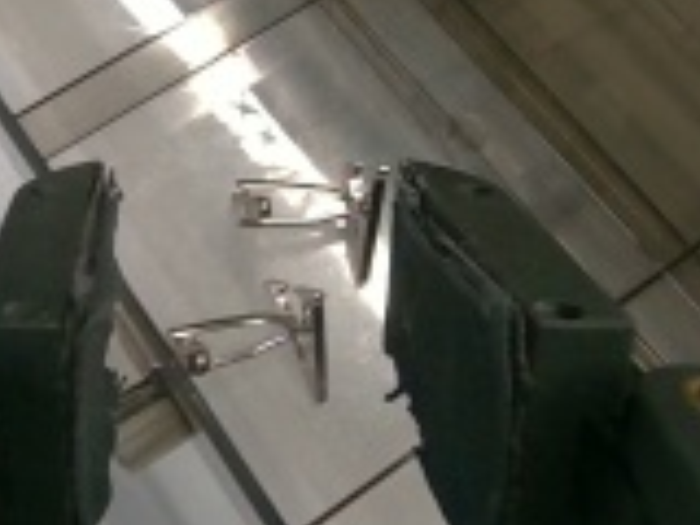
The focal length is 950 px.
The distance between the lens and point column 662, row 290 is 0.20 meters.
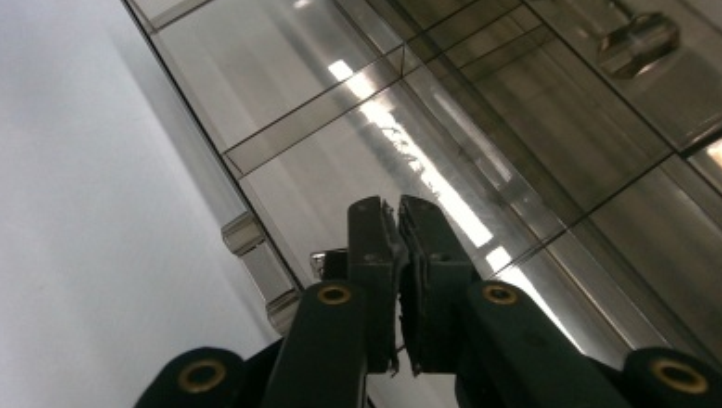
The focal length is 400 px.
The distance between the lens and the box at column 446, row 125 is 0.17 meters.
